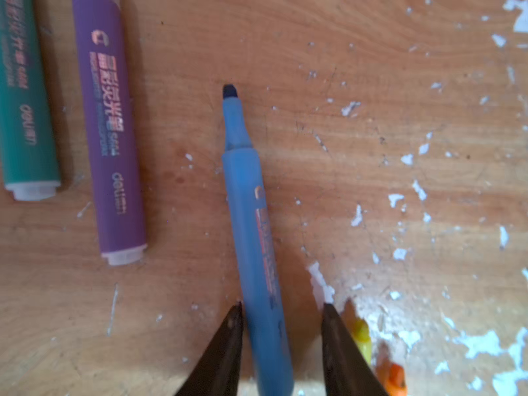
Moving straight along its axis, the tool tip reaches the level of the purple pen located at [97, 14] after 4.7 centimeters.
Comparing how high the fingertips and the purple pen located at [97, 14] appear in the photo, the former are lower.
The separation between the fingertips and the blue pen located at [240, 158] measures 6.4 centimeters.
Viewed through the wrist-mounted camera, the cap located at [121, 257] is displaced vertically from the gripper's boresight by 2.7 centimeters up.
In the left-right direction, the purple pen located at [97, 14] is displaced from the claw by 7.0 centimeters to the left.
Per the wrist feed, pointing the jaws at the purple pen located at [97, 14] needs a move up.
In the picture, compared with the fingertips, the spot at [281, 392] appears lower.
